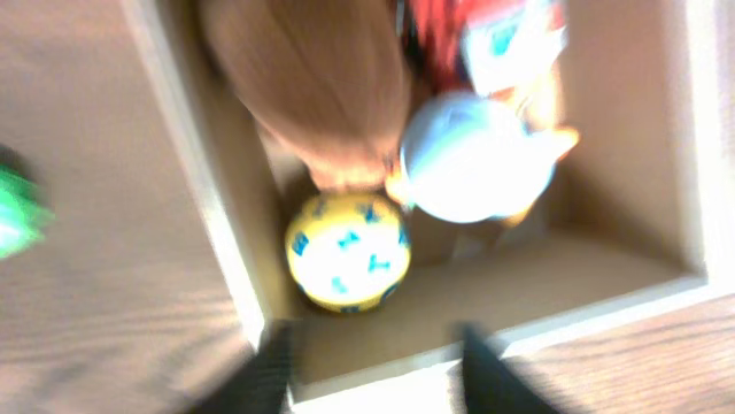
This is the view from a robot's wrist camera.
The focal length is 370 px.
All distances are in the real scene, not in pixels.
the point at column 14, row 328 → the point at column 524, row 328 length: 30.9 cm
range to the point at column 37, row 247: 23.1 cm
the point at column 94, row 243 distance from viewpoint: 23.4 cm
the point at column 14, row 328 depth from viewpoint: 24.0 cm
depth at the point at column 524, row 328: 16.1 cm
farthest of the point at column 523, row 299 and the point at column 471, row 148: The point at column 523, row 299
